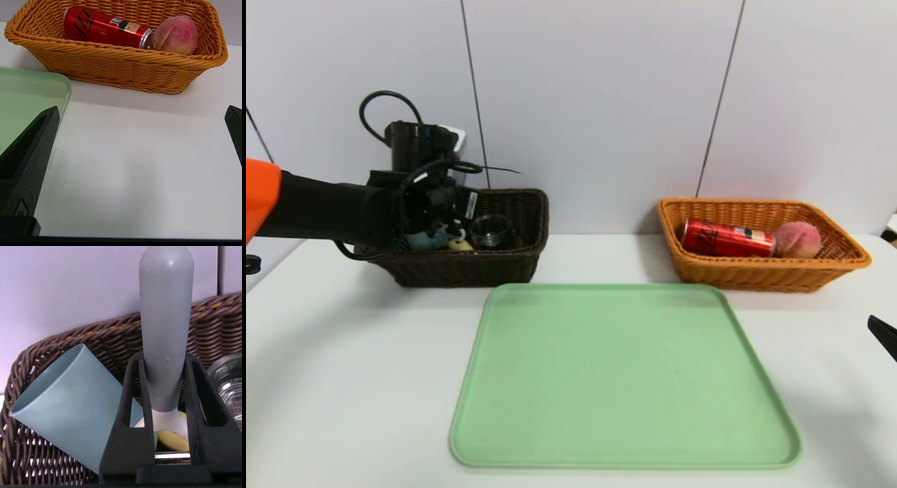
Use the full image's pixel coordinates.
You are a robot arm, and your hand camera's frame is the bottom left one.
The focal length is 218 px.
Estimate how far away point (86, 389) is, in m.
0.14
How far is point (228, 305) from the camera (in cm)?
15.8
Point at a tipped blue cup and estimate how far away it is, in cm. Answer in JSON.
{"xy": [67, 404], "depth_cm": 13.8}
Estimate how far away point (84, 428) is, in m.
0.15
